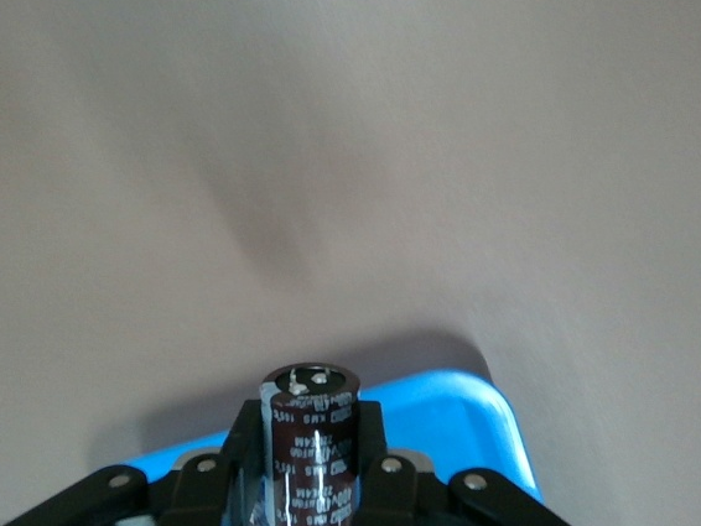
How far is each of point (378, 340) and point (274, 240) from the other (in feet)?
0.267

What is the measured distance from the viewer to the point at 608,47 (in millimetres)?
231

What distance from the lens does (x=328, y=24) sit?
0.777 ft

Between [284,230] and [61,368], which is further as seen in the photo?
[61,368]

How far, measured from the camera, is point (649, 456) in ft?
0.912

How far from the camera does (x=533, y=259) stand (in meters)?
0.256

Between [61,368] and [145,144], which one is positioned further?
[61,368]

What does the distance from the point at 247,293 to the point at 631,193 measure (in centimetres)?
21.0

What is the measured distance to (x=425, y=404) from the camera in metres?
0.280

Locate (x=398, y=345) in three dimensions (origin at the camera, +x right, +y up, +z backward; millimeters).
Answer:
(27, -47, -273)

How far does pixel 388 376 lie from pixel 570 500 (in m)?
0.135

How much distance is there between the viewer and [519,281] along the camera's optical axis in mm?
260

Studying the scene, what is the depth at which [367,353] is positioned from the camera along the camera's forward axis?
0.276 meters

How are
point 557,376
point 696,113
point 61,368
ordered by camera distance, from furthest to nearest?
point 61,368 → point 557,376 → point 696,113

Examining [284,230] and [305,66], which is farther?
[284,230]

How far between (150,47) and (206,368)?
0.180 meters

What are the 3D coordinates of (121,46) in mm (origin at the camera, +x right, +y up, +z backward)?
(-119, 113, -246)

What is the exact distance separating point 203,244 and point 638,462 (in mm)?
280

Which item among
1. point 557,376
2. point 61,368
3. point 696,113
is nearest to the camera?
point 696,113

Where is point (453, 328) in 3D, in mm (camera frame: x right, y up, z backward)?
(58, -37, -269)

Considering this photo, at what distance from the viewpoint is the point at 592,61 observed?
23.2cm

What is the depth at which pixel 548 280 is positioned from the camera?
259mm

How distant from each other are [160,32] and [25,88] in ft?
0.271
